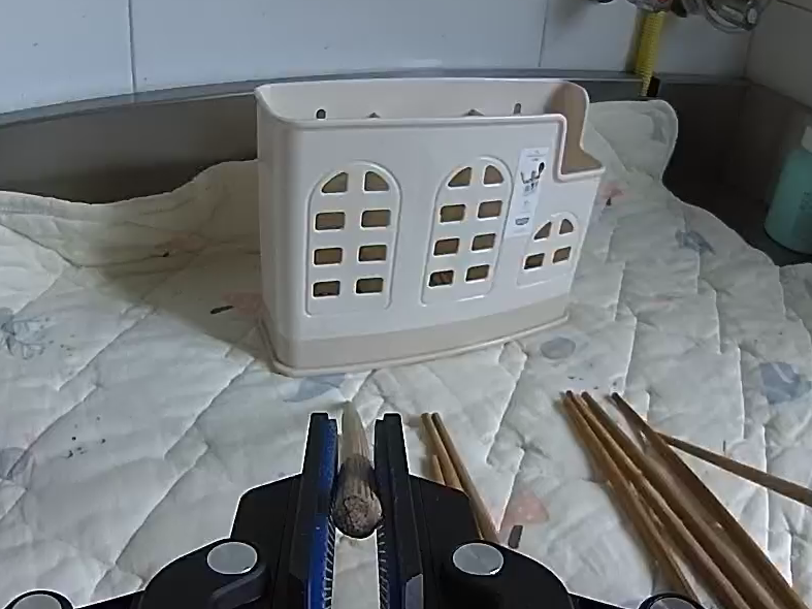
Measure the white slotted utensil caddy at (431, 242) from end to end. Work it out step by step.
Physical span ≈ 15.6 cm
Opposite edges: (426, 79), (436, 355)
Span in pixels = √((436 − 426)² + (355 − 79)²) = 276 px
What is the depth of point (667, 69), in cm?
57.4
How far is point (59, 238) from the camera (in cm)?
37.8
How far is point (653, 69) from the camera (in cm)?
56.6
